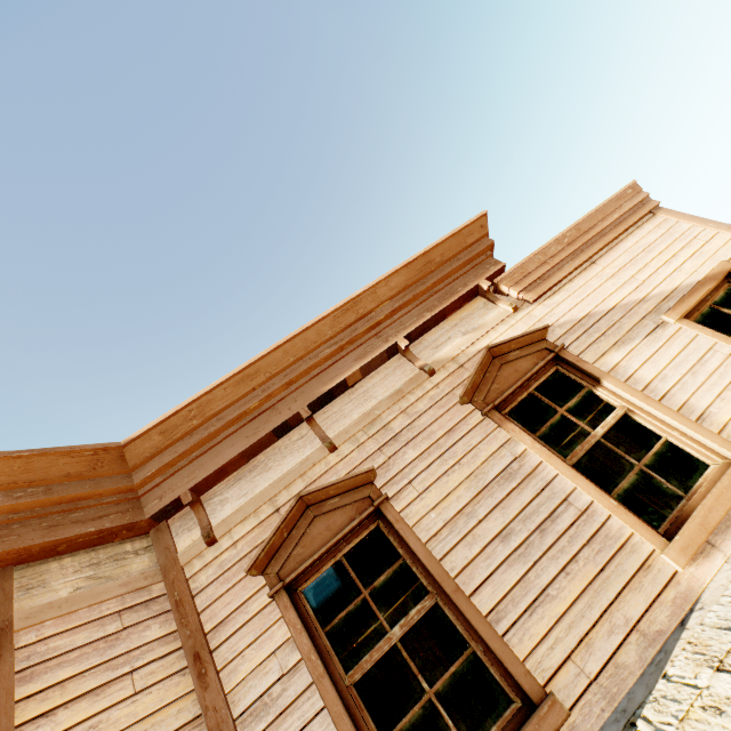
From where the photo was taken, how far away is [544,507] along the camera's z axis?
3.10 m

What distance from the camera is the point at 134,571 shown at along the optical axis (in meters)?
3.27

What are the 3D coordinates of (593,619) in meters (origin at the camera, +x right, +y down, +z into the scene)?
(1.61, 1.79, 2.58)

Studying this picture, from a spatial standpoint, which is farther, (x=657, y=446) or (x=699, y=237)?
(x=699, y=237)

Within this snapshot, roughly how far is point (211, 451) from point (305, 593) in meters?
1.67

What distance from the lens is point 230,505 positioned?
3660 millimetres

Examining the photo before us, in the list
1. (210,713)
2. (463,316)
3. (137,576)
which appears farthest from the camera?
(463,316)

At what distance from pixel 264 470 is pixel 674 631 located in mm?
3499

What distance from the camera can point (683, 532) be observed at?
9.04 feet

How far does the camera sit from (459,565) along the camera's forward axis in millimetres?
2945

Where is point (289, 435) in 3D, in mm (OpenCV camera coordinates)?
(-843, 779, 4055)

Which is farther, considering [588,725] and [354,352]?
[354,352]

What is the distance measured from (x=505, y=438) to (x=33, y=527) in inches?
165

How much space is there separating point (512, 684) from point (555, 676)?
0.95 feet

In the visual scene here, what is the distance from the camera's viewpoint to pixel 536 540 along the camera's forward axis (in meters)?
2.96

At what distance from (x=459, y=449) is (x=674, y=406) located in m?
2.04

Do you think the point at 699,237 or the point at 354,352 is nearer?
the point at 354,352

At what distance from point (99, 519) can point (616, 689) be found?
419 cm

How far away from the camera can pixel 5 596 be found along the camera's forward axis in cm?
272

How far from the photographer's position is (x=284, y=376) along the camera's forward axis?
4.13 meters

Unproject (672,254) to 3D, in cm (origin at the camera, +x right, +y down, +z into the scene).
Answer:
(394, -143, 470)

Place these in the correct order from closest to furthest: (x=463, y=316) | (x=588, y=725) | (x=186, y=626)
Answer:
1. (x=588, y=725)
2. (x=186, y=626)
3. (x=463, y=316)

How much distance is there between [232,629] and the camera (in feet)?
9.73
